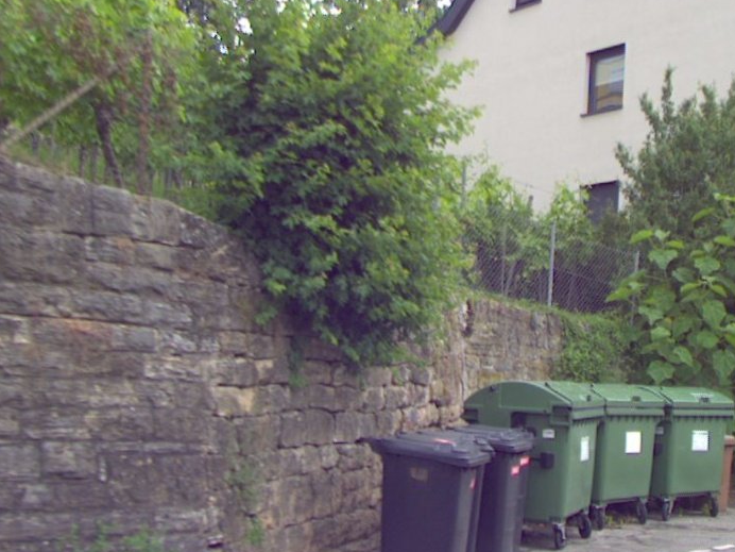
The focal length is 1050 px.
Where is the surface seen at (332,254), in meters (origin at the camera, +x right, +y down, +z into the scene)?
(-0.23, -0.13, 6.98)

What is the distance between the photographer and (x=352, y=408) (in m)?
7.83

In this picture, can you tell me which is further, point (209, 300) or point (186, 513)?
point (209, 300)

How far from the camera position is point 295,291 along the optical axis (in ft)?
22.9

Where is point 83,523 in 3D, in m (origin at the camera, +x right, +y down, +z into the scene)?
(-1.47, 1.23, 5.34)

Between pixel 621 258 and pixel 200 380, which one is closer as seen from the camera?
pixel 200 380

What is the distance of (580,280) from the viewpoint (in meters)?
18.9

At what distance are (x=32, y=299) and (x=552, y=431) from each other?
5223mm

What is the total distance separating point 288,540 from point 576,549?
11.0ft

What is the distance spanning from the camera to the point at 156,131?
6527mm

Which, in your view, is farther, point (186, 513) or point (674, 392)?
point (674, 392)

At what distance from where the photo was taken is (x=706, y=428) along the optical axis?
467 inches

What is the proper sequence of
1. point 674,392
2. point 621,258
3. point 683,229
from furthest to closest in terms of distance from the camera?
point 621,258 > point 683,229 > point 674,392

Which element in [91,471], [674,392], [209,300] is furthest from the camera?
[674,392]

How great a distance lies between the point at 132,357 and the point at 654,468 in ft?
24.5

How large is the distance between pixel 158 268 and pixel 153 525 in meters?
1.42

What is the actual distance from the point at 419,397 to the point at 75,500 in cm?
431

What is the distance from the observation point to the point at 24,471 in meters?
5.23

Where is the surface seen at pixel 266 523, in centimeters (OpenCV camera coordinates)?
(-63, 148, 643)

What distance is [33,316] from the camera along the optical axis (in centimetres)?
548

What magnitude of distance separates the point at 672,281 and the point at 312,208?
8.27 m

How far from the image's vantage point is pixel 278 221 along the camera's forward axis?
698cm

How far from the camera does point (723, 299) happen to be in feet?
42.3
